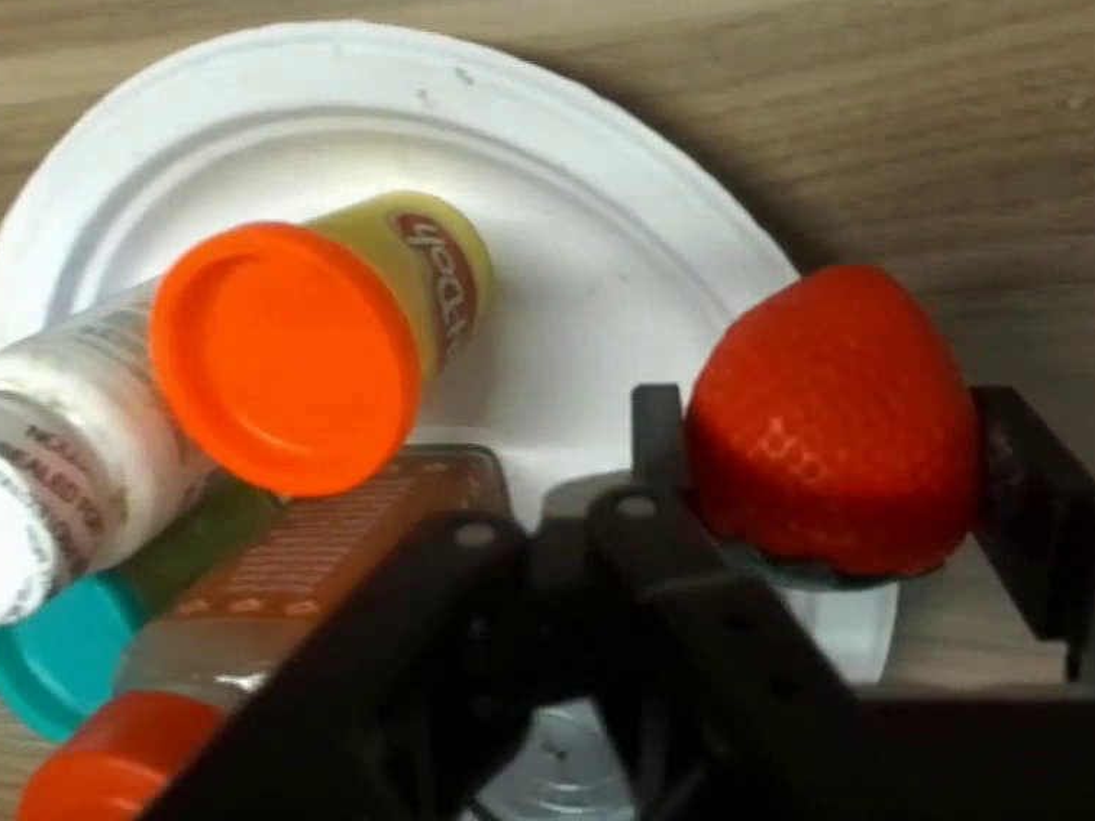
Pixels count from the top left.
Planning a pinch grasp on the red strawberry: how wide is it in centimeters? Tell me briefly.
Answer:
About 4.2 cm, judging by the image.
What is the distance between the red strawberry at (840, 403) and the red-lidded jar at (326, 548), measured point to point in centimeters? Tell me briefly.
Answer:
Just about 11.2 cm.
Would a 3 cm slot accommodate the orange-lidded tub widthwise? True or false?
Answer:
false
